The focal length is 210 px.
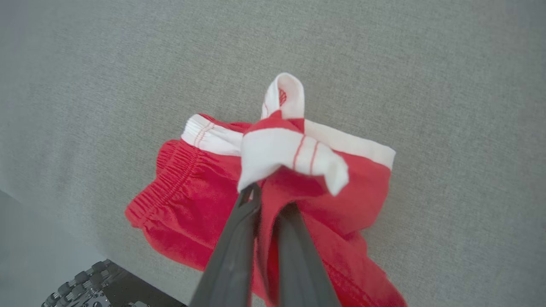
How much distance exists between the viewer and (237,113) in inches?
7.43

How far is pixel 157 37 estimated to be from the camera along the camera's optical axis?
0.691ft

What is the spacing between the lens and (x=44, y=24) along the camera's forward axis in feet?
0.816

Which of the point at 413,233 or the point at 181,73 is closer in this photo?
the point at 413,233

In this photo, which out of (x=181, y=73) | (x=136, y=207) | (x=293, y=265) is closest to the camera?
(x=293, y=265)

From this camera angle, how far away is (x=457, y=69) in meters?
0.170

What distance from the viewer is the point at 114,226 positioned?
0.213m

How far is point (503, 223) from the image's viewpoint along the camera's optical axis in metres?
0.154

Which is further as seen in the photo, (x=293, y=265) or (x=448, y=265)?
(x=448, y=265)

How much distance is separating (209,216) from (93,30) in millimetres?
257

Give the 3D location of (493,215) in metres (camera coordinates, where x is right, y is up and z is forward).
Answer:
(0.171, -0.049, 0.155)

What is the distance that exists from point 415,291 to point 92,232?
0.316m

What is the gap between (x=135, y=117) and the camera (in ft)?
0.678

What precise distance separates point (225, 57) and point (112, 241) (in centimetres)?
22.3

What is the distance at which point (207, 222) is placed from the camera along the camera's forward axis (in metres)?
0.146

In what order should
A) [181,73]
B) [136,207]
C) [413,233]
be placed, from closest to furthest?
[136,207] < [413,233] < [181,73]

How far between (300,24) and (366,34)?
59mm

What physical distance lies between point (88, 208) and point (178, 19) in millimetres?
223

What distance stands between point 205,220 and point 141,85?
155mm

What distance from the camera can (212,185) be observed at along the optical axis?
0.146 meters

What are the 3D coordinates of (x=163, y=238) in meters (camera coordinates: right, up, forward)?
(-0.078, -0.061, 0.147)

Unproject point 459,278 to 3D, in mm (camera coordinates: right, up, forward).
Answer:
(146, -99, 157)

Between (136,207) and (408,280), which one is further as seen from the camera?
(408,280)
